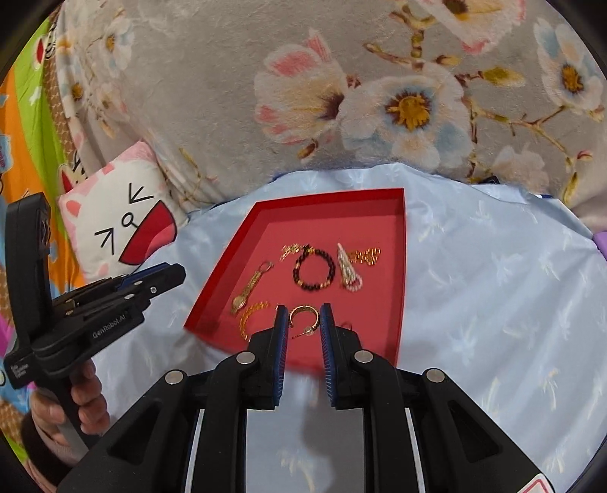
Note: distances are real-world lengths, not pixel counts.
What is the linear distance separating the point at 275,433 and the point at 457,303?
234 millimetres

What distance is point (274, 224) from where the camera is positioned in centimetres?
41.1

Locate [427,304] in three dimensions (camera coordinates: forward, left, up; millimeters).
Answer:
(232, -137, -55)

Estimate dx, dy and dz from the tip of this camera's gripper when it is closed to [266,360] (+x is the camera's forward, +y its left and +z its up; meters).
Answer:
(-0.050, 0.015, -0.002)

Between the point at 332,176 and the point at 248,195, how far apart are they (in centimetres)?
20.4

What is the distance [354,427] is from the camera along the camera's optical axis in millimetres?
167

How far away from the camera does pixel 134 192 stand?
1.544 ft

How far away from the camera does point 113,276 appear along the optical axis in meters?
0.451

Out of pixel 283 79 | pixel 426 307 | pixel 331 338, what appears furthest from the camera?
pixel 283 79

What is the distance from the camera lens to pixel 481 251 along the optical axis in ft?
0.771

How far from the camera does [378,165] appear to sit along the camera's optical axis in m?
0.380

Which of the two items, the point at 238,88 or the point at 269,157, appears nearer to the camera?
the point at 238,88

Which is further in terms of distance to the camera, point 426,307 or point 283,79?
point 283,79

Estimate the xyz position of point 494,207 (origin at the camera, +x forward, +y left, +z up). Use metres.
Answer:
(0.254, -0.276, 0.069)

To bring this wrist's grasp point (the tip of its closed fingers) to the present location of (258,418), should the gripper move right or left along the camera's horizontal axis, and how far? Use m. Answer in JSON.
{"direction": "left", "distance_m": 0.049}

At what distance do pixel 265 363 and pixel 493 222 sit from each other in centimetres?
33.0

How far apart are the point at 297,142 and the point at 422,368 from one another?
1.293 feet

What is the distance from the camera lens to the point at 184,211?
2.030 ft

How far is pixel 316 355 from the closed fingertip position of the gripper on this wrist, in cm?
12.4

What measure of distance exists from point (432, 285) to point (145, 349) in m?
0.428

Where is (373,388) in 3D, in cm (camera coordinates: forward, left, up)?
(6.1, -2.1, -4.1)

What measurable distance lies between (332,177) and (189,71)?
345 mm

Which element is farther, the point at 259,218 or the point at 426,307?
the point at 259,218

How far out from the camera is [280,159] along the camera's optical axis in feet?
1.435

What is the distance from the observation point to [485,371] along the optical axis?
156 mm

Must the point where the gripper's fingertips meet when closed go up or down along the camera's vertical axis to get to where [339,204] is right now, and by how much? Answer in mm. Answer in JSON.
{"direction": "up", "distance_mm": 112}

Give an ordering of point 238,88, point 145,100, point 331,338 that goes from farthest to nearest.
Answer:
point 145,100 → point 238,88 → point 331,338
